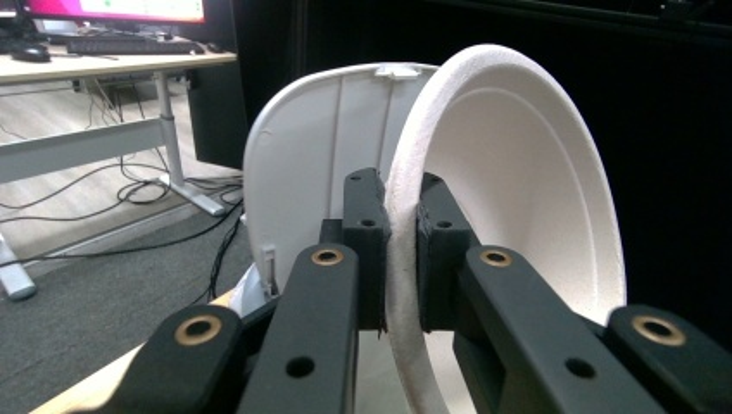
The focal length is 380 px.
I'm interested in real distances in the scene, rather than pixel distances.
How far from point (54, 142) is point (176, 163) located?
1.673 ft

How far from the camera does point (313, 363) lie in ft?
0.17

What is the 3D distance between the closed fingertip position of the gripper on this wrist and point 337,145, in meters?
0.10

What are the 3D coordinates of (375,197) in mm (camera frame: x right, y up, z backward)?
(3, 3, -102)

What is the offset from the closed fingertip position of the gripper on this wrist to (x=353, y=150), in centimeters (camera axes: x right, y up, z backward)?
(-1.7, 3.3, -9.5)

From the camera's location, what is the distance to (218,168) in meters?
2.17

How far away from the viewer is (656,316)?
2.44 inches

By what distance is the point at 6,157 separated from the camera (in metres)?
1.34

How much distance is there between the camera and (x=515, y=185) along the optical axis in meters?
0.20

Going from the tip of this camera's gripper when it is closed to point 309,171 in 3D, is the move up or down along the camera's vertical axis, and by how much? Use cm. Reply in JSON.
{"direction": "up", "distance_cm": 2.1}

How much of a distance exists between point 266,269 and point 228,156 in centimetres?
179.8

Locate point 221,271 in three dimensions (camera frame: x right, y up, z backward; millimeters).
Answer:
(-567, -253, -1470)

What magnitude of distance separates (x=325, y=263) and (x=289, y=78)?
156.1cm

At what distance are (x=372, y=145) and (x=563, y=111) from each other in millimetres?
98

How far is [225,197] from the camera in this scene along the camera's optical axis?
1922 mm

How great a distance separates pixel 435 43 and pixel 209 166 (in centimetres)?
159.8

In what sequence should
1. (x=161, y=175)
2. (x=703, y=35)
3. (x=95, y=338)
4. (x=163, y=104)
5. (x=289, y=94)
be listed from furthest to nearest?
1. (x=161, y=175)
2. (x=163, y=104)
3. (x=95, y=338)
4. (x=703, y=35)
5. (x=289, y=94)

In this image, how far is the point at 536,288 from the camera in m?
0.07

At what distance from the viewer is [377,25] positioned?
3.820 ft

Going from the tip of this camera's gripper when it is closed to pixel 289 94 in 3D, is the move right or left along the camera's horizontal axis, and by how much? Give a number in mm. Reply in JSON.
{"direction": "left", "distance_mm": 45}

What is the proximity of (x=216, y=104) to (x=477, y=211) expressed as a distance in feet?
5.81

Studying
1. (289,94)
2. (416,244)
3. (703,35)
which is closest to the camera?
(416,244)

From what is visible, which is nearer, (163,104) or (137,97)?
(163,104)

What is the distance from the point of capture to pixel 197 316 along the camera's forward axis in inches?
2.43

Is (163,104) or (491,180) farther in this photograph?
(163,104)

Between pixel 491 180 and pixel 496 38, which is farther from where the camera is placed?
pixel 496 38

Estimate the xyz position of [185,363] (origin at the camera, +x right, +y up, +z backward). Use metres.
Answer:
(-0.025, -0.022, -0.053)
